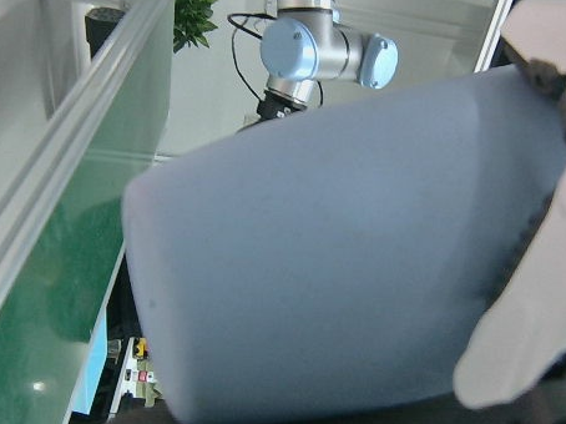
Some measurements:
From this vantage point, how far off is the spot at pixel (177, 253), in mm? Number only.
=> 101
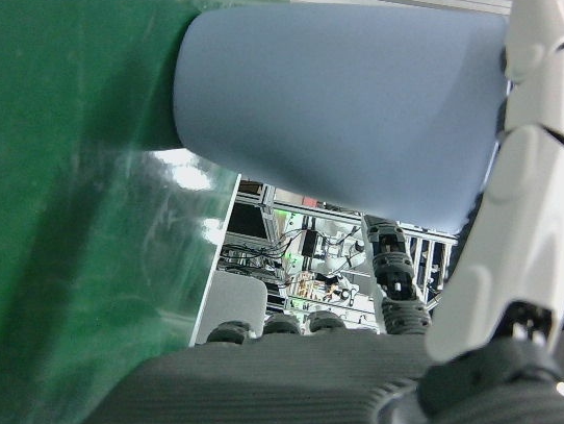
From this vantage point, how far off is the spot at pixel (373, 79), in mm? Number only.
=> 121
